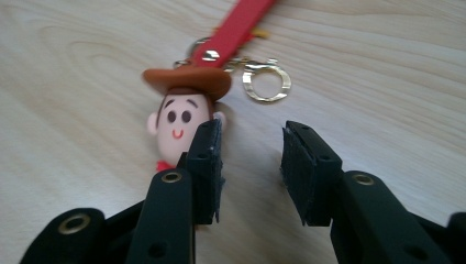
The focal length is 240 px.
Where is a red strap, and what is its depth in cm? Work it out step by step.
Location: (232, 35)
Edges: (223, 22), (245, 41)
Size in pixels = √((245 - 223)² + (41 - 22)²) = 29 px
Real size ≈ 1.6 cm
Distance from the camera = focal length × real size / size in pixels = 240 × 1.6 / 29 = 13.2 cm
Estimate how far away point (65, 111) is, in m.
0.133
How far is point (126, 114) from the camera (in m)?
0.129
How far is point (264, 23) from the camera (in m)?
0.150
